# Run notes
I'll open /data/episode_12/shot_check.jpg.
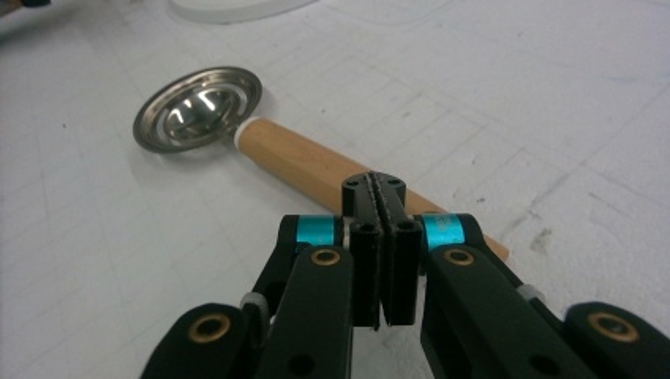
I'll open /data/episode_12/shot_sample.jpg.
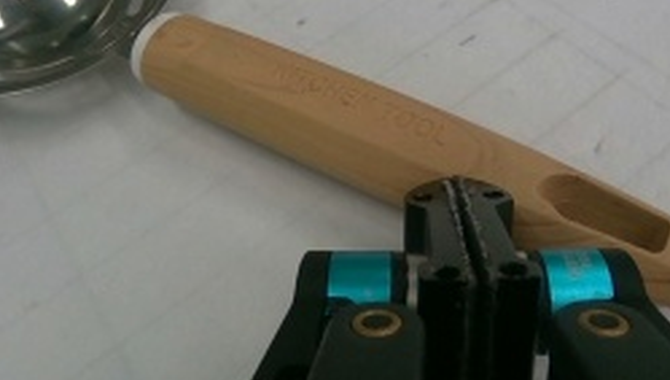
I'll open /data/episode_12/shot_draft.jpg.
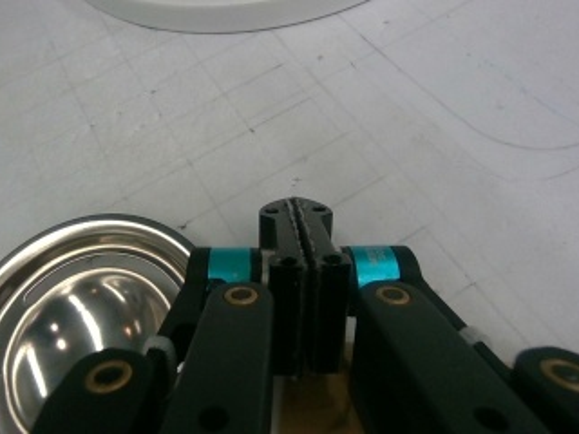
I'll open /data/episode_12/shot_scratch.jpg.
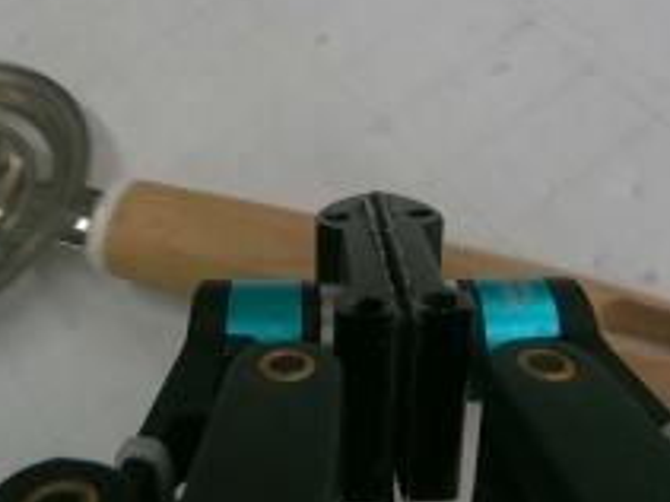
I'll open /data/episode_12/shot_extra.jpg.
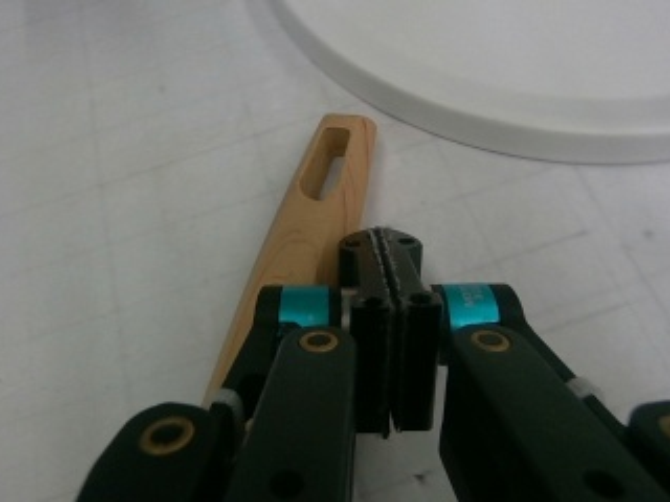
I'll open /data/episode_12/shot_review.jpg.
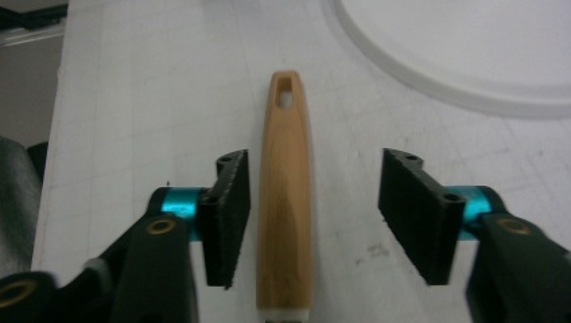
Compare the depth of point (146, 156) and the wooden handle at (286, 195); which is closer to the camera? The wooden handle at (286, 195) is closest.
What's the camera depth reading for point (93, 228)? That's 147 mm.
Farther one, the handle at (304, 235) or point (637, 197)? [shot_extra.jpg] Point (637, 197), it's more distant.
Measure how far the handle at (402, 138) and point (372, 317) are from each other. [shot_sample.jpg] roughly 41 mm
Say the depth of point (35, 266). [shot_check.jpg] I'd estimate 160 mm.
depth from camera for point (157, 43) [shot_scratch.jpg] It's roughly 176 mm from the lens.
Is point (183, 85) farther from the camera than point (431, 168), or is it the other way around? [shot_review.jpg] Point (183, 85) is the more distant one.
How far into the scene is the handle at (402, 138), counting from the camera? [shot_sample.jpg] It's 101 mm away.
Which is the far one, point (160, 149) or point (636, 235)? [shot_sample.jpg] Point (160, 149) sits farther back.
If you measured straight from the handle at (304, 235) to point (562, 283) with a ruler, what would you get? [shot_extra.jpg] They're about 63 mm apart.
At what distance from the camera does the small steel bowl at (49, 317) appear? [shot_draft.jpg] The depth is 106 mm.
